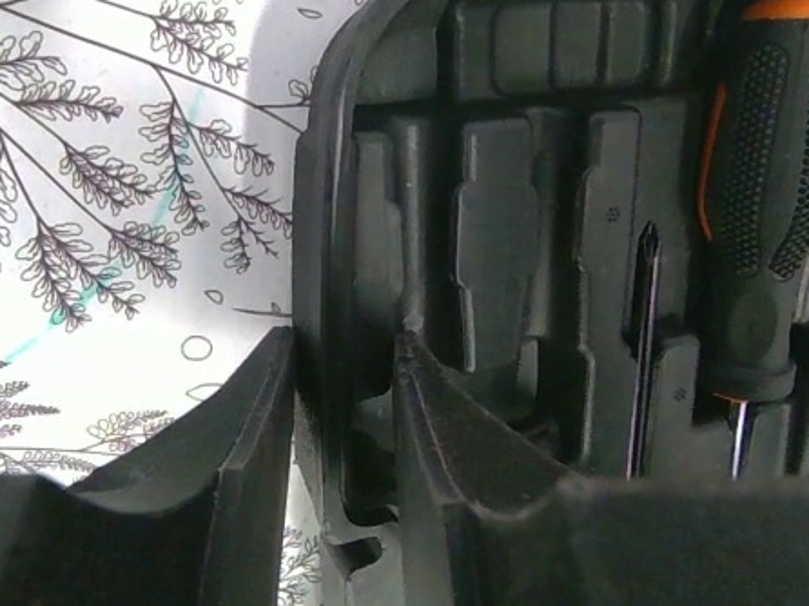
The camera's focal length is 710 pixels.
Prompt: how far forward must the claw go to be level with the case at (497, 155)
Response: 0.020 metres

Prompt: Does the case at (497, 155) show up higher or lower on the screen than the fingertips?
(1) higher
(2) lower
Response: (1) higher

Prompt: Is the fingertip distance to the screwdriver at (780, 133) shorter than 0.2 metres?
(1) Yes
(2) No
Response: (1) Yes

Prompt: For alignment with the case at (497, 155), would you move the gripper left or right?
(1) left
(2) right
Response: (2) right

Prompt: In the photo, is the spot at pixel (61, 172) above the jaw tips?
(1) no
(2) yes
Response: (2) yes

